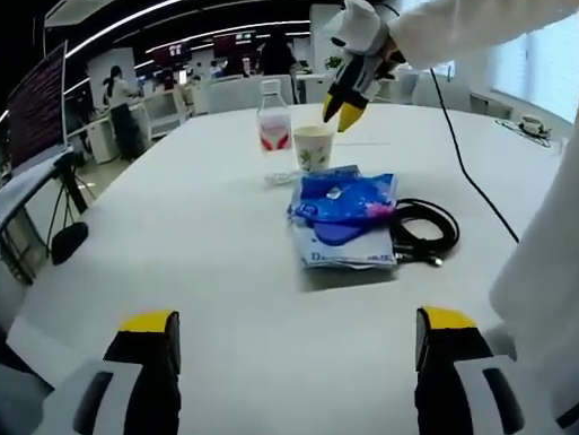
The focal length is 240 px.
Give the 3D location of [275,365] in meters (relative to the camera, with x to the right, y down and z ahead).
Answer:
(-0.012, 0.124, 0.173)

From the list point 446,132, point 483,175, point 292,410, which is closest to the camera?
point 292,410

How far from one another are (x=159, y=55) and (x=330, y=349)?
4.05 meters

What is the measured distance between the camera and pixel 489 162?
461 millimetres

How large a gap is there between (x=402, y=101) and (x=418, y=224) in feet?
8.48

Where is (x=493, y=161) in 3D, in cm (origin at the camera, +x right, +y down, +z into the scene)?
(56.8, -15.1, 46.9)

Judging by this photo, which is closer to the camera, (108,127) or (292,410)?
(292,410)

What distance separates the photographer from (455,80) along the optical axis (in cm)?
221.7

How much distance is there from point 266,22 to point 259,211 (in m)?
5.93

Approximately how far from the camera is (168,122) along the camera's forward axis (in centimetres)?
227.2

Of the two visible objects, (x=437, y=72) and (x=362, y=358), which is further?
(x=437, y=72)

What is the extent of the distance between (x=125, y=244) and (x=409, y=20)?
53.3cm

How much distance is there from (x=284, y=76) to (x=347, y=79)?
946mm

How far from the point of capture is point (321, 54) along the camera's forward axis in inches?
182.66

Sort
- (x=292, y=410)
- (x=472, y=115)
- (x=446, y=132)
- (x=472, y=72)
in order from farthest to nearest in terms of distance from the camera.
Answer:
1. (x=472, y=72)
2. (x=472, y=115)
3. (x=446, y=132)
4. (x=292, y=410)

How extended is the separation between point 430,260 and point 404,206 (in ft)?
0.38

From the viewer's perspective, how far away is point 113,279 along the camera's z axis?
0.25 metres

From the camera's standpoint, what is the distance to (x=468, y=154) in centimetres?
49.9

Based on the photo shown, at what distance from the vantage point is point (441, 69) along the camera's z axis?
243.7 cm

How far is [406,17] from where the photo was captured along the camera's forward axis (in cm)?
21.1

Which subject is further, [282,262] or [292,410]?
[282,262]

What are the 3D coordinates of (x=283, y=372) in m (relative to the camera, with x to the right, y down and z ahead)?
(-0.006, 0.128, 0.167)

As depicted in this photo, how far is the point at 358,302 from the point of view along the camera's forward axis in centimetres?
21.8
